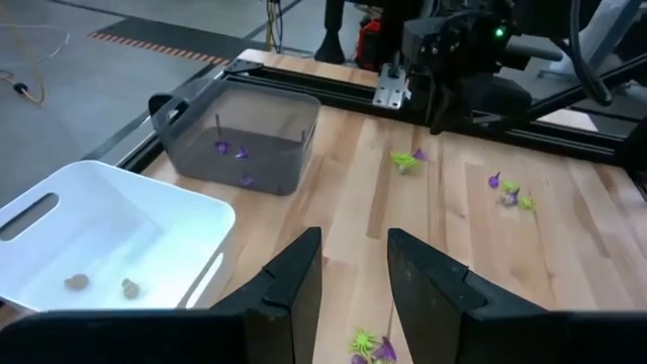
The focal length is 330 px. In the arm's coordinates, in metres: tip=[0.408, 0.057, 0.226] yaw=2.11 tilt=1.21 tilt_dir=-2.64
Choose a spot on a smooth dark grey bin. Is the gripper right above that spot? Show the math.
Smooth dark grey bin: at (265, 120)
Where the gripper would land: below the image
Gap right in the image: about -0.093 m
Gap up in the image: about 0.391 m
Image right, in the arm's axes = (cos(yaw), sin(yaw)) = (cos(2.11), sin(2.11)) = (-0.513, 0.858)
Image up, in the arm's axes = (-sin(yaw), cos(yaw)) = (-0.858, -0.513)
Move = gap right * image right + gap up * image up = -0.093 * (-0.513, 0.858) + 0.391 * (-0.858, -0.513) = (-0.288, -0.280) m
Goal = tip + move = (0.408, 0.057) + (-0.288, -0.280) = (0.120, -0.223) m
Length of the move = sqrt((-0.288)^2 + (-0.280)^2) = 0.402 m
Lined up (within 0.02 m)? 0.402 >= 0.02, so no
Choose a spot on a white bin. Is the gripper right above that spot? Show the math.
White bin: at (152, 218)
Where the gripper would land: below the image
Gap right in the image: about -0.190 m
Gap up in the image: about 0.181 m
Image right, in the arm's axes = (cos(yaw), sin(yaw)) = (cos(2.11), sin(2.11)) = (-0.513, 0.858)
Image up, in the arm's axes = (-sin(yaw), cos(yaw)) = (-0.858, -0.513)
Move = gap right * image right + gap up * image up = -0.190 * (-0.513, 0.858) + 0.181 * (-0.858, -0.513) = (-0.058, -0.256) m
Goal = tip + move = (0.408, 0.057) + (-0.058, -0.256) = (0.350, -0.199) m
Length of the move = sqrt((-0.058)^2 + (-0.256)^2) = 0.262 m
Lined up (within 0.02 m)? 0.262 >= 0.02, so no
